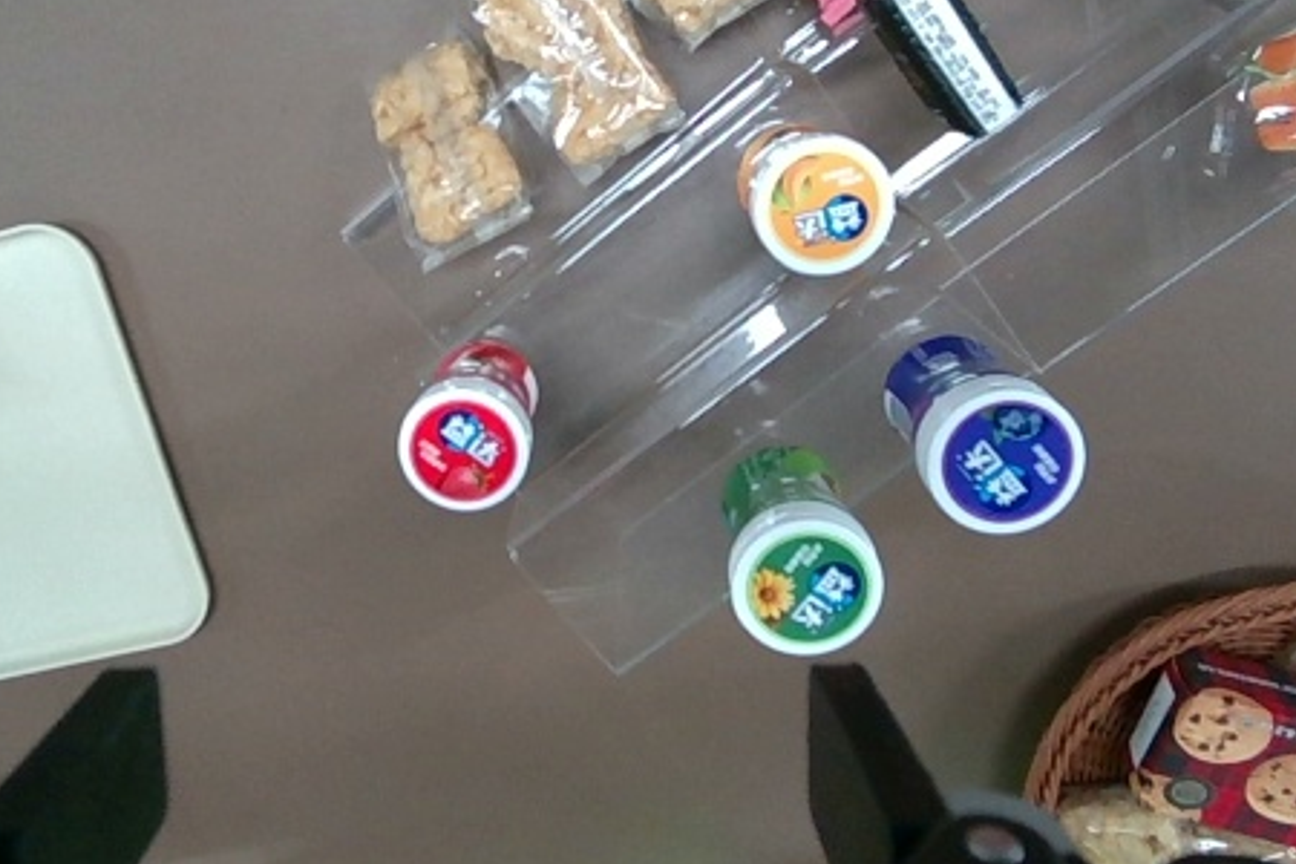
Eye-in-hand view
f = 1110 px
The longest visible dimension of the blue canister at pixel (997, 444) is 0.087 metres.
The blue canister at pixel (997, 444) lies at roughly 0.387 metres from the camera.
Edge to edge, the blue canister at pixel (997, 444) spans 0.052 metres.
